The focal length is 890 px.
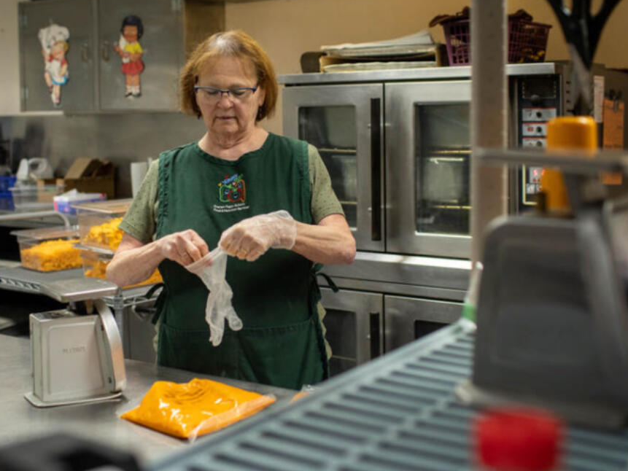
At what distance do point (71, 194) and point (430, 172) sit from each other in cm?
233

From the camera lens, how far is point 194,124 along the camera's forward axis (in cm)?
569

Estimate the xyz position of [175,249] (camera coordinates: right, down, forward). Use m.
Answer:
(-0.36, 0.04, 2.30)

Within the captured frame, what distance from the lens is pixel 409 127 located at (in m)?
3.90

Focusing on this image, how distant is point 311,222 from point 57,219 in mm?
3069

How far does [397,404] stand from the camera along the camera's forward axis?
3.01 feet

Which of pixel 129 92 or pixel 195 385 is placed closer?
pixel 195 385

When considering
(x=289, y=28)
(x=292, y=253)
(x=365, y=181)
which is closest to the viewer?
(x=292, y=253)

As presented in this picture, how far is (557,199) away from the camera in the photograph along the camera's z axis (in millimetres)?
1025

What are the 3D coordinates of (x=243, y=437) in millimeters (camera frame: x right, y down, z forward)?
(-65, 188, 834)

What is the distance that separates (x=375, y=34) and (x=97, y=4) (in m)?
1.99

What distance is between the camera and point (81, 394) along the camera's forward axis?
82.2 inches

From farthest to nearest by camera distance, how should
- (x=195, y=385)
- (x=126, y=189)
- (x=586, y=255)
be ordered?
(x=126, y=189), (x=195, y=385), (x=586, y=255)

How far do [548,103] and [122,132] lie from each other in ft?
11.1

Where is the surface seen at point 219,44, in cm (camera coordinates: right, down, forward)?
(-27, -55, 257)

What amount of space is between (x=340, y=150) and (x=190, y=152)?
5.37 ft

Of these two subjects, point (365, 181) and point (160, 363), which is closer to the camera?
point (160, 363)

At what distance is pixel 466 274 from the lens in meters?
3.79

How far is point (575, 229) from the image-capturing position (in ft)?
2.78

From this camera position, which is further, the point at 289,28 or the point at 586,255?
the point at 289,28

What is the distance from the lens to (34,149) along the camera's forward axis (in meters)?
6.66

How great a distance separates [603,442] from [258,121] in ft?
6.95

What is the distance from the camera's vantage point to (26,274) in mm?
3944
